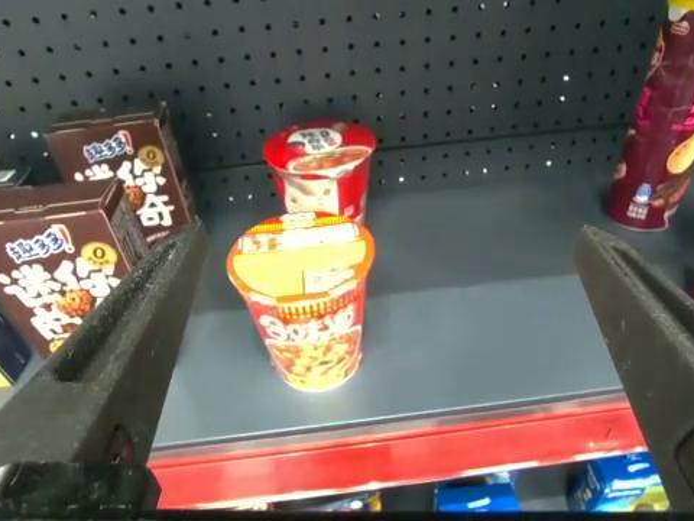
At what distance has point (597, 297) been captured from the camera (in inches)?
4.32

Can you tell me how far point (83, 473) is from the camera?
0.218ft

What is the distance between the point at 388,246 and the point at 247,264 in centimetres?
20.0

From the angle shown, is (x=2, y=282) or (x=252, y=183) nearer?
(x=2, y=282)

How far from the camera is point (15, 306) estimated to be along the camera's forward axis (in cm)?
30.7

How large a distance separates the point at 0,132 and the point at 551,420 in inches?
21.20

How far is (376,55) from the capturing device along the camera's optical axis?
0.449 meters

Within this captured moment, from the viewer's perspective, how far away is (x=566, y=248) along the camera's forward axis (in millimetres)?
449

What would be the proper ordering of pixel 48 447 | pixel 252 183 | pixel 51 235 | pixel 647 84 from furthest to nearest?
pixel 252 183, pixel 647 84, pixel 51 235, pixel 48 447

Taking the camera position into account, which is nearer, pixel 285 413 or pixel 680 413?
pixel 680 413

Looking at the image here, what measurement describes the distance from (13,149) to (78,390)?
49.7 centimetres

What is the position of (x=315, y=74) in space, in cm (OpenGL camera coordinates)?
(-2.9, 17.6, -45.3)

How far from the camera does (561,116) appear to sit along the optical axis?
0.508m

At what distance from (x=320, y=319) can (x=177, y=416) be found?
0.450ft

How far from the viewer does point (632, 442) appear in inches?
13.00

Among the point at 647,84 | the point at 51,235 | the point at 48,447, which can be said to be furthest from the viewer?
the point at 647,84

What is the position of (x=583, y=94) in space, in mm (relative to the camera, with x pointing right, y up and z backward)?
(249, 174, -496)

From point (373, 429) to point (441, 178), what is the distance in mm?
313

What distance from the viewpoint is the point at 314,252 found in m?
0.299

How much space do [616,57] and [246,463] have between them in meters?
0.506

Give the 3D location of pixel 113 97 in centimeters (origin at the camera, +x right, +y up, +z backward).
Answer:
(-21.6, 15.1, -44.3)

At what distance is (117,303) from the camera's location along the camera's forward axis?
92 millimetres

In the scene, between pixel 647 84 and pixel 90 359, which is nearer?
pixel 90 359
